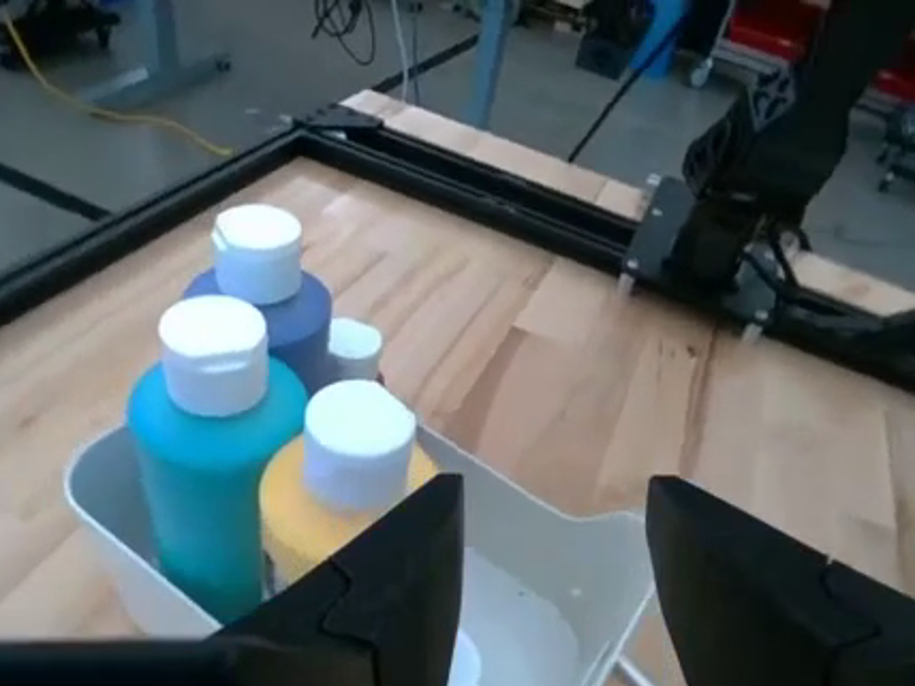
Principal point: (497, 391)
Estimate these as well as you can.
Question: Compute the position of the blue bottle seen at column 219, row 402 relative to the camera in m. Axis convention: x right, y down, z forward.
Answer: [-0.075, 0.003, 0.185]

